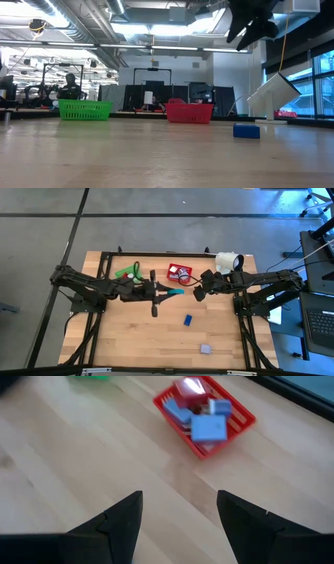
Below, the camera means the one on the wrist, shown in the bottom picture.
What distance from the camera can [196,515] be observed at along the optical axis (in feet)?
0.98

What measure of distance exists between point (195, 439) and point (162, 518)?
0.15m

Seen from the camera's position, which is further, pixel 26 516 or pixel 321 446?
pixel 26 516

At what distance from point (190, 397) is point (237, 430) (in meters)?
0.11

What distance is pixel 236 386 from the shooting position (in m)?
0.36

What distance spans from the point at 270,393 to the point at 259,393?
0.02m

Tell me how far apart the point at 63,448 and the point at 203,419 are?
30.7 centimetres

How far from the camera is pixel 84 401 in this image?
1.328 ft

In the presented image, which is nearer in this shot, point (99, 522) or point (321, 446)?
point (99, 522)

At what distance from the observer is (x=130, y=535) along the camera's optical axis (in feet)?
0.27

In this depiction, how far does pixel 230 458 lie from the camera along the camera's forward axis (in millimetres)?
320

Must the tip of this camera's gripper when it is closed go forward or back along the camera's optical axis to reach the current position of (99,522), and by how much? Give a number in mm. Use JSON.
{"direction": "back", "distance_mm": 44}

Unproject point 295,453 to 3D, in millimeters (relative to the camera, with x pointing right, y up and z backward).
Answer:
(236, 29, -308)

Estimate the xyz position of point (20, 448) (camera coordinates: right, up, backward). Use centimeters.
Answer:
(-33.9, 4.9, -38.8)

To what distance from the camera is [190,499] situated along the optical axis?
30.7cm

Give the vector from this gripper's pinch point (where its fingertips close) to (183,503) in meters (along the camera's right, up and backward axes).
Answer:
(0.020, -0.042, -0.198)

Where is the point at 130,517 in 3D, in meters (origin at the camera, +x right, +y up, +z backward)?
(-0.017, -0.023, -0.079)

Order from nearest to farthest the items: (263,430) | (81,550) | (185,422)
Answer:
(81,550), (185,422), (263,430)

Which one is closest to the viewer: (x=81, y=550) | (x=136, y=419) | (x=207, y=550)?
(x=81, y=550)

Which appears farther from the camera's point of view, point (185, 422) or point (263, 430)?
point (263, 430)

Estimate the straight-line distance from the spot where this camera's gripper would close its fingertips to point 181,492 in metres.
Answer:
0.21

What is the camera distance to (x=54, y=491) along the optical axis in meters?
0.34

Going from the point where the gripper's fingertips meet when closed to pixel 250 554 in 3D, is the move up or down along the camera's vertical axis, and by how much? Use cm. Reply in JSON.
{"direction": "down", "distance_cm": 1.8}

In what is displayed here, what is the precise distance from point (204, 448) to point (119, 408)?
0.22m

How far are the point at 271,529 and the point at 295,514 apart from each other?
0.29m

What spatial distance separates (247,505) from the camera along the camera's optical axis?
0.269 ft

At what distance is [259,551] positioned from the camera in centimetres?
6.7
